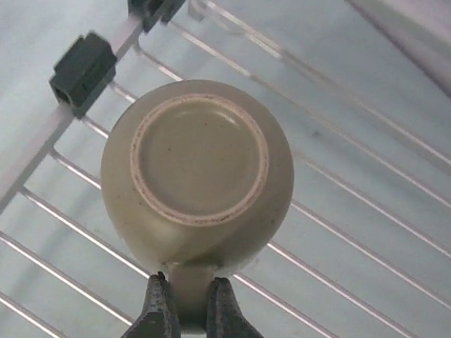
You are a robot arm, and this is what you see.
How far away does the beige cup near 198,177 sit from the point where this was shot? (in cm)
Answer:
13.3 cm
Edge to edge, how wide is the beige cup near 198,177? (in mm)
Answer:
60 mm
